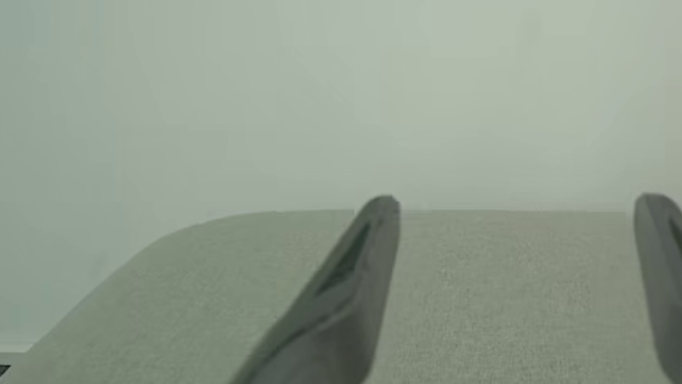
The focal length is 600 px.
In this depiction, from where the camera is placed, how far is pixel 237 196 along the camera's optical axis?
0.726 meters

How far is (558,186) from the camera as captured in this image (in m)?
0.622

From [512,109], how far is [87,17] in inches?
17.75

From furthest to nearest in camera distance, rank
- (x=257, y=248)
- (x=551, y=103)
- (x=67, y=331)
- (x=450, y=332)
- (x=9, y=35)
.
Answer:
(x=9, y=35), (x=551, y=103), (x=257, y=248), (x=67, y=331), (x=450, y=332)

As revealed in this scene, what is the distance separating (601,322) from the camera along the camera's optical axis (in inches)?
12.61

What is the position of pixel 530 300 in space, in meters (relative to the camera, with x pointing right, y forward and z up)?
(0.118, 0.353, -0.069)

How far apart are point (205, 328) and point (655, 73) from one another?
479 millimetres

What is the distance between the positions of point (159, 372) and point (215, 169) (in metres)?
0.375

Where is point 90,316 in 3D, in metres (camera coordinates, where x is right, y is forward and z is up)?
(-0.163, 0.453, -0.085)

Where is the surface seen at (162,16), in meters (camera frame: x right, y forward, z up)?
(-0.175, 0.672, 0.180)

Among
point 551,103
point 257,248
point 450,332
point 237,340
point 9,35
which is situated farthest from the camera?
point 9,35

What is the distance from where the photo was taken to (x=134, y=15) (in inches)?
26.76

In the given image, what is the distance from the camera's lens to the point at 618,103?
0.572 metres

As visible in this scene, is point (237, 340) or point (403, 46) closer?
point (237, 340)

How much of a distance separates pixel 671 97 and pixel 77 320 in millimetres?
558

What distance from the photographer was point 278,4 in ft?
2.079

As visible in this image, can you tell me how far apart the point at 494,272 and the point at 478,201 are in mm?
266

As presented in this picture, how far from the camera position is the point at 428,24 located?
0.599 meters

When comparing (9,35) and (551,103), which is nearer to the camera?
(551,103)

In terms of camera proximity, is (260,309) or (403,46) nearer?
(260,309)

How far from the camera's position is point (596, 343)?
12.04 inches

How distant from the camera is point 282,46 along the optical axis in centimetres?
64.9

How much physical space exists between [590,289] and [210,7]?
0.485 meters
